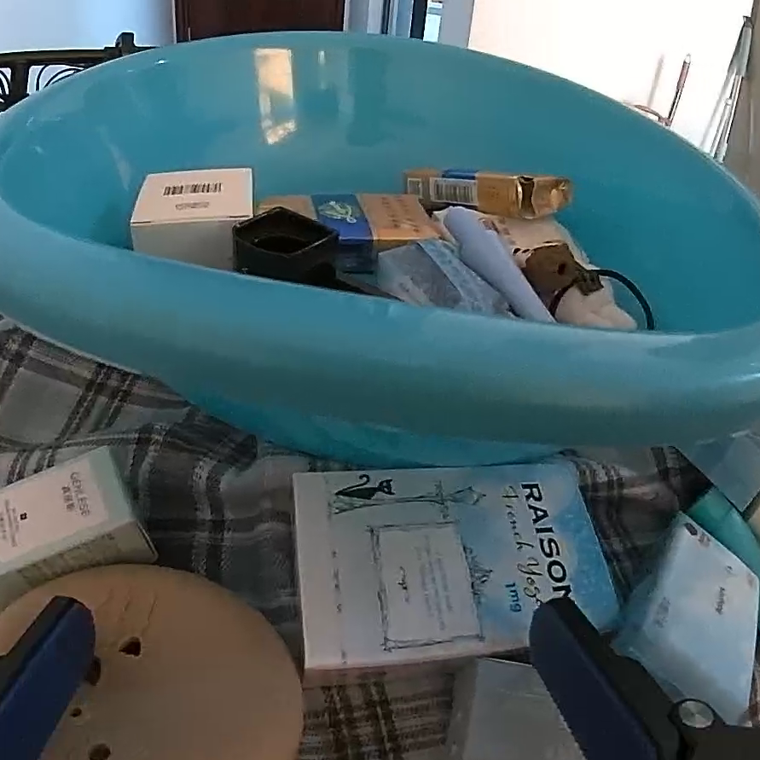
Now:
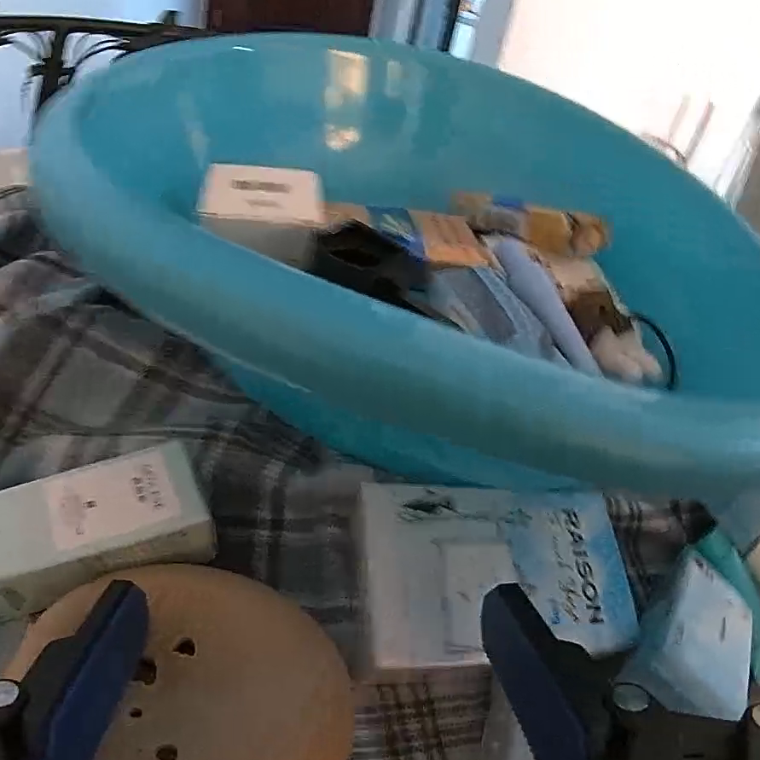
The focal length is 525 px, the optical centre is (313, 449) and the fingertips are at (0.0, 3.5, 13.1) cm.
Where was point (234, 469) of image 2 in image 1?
[170, 472]
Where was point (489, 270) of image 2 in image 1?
[437, 243]
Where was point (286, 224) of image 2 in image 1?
[214, 223]
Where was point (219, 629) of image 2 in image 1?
[167, 630]
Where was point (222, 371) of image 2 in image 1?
[155, 378]
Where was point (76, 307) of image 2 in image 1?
[16, 330]
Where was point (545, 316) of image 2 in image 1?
[498, 281]
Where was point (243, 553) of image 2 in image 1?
[184, 555]
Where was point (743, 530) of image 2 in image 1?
[739, 483]
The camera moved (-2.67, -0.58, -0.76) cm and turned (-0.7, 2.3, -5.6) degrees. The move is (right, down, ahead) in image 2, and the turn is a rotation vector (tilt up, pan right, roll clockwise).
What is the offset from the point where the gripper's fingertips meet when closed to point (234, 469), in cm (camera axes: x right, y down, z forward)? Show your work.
Same point in image 1: (170, 472)
Lens distortion: small
Without the rotation = (170, 472) rotated by (0.7, -2.3, 5.6) degrees = (146, 451)
Shift in x = 146 − 234 = -88 px
Pixels from centre = 146 − 313 = -167 px
Depth = (focal length × move right − pixels from centre × move ahead) ÷ shift = (525 × (-2.67) − (-167) × (-0.76)) ÷ (-88) = (-1401.75 − 126.92) ÷ (-88) = -1528.67 ÷ (-88) = 17.4 cm
Right of the camera = (x − centre x) × depth ÷ focal length = (234 − 313) × 17.4 ÷ 525 = -2.6 cm
Down from the camera = (y − centre y) × depth ÷ focal length = (469 − 449) × 17.4 ÷ 525 = 0.7 cm
From the fingertips = (right, down, depth) − fingertips = (-2.6, 0.7, 17.4) − (0.0, 3.5, 13.1) = (-2.6, -2.8, 4.3) cm
Would closing now pinch that exact spot? no
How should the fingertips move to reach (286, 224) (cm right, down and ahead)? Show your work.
Same point in image 1: (214, 223)
Lens distortion: noticeable, but triangulation still works here
Without the rotation = (214, 223) rotated by (0.7, -2.3, 5.6) degrees = (215, 204)
Shift in x = 215 − 286 = -71 px
Pixels from centre = 215 − 313 = -98 px
Depth = (focal length × move right − pixels from centre × move ahead) ÷ shift = (525 × (-2.67) − (-98) × (-0.76)) ÷ (-71) = (-1401.75 − 74.48) ÷ (-71) = -1476.23 ÷ (-71) = 20.8 cm
Right of the camera ≈ -1.2 cm
Down from the camera ≈ -9.5 cm
From the fingertips = (right, down, depth) − fingertips = (-1.2, -9.5, 20.8) − (0.0, 3.5, 13.1) = (-1.2, -13.0, 7.7) cm
Would closing now pinch that exact spot? no
